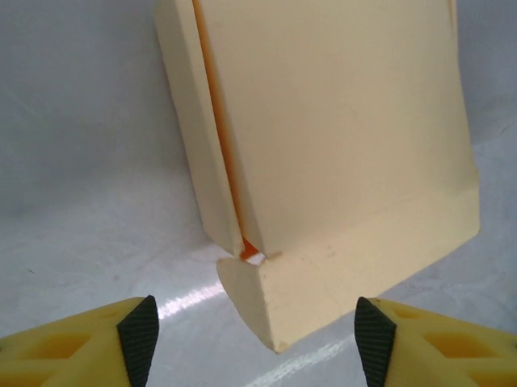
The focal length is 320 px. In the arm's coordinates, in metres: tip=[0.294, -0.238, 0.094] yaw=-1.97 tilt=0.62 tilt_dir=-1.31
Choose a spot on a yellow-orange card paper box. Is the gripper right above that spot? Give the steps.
Yellow-orange card paper box: at (320, 109)
Where the gripper would land: (181, 254)
Error right in the image ≈ 0.041 m
Error up in the image ≈ 0.066 m
Image right, in the arm's axes = (cos(yaw), sin(yaw)) = (cos(-1.97), sin(-1.97)) = (-0.389, -0.921)
Image up, in the arm's axes = (-sin(yaw), cos(yaw)) = (0.921, -0.389)
Move = error right × image right + error up × image up = 0.041 × (-0.389, -0.921) + 0.066 × (0.921, -0.389) = (0.045, -0.063) m
Target = tip + move = (0.294, -0.238) + (0.045, -0.063) = (0.339, -0.301) m
Distance to move = √(0.045² + (-0.063)²) = 0.077 m
Lined up (within 0.02 m)? 0.077 ≥ 0.02, so no
